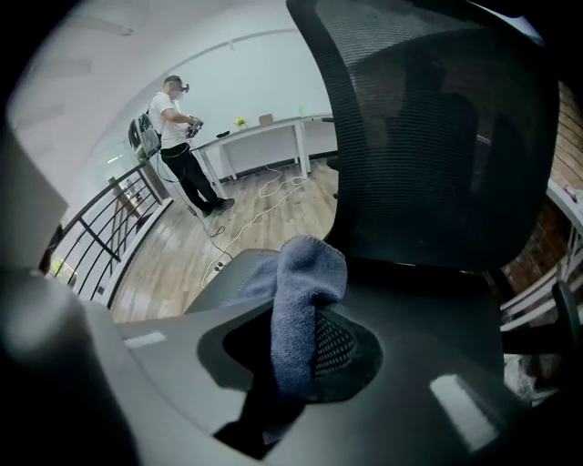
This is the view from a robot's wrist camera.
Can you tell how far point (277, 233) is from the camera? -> ~43.5 in
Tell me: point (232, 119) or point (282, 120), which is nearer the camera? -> Point (282, 120)
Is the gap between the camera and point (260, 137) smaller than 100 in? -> Yes
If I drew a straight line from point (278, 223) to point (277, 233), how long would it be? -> ~4.8 in
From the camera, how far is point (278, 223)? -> ~46.9 in
